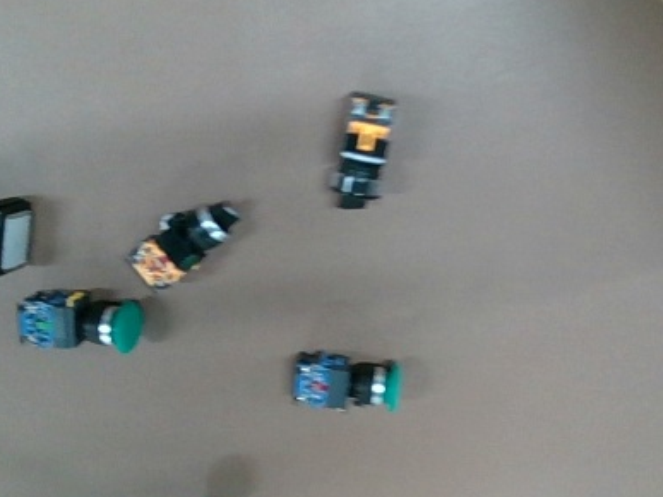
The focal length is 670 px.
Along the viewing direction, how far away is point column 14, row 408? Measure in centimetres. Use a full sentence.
Point column 14, row 408 is at a depth of 54.0 centimetres.
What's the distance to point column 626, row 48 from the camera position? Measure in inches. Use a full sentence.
From the viewpoint of this photo, point column 626, row 48 is 17.3 inches away.
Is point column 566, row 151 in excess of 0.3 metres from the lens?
yes
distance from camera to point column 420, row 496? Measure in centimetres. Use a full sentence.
Point column 420, row 496 sits 54.4 centimetres from the camera.
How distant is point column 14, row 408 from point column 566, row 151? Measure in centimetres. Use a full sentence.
The vector from point column 566, row 151 to point column 14, row 408 has a length of 46.6 centimetres.
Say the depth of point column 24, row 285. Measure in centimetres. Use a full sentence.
Along the camera's viewing axis, point column 24, row 285 is 51.1 centimetres out.
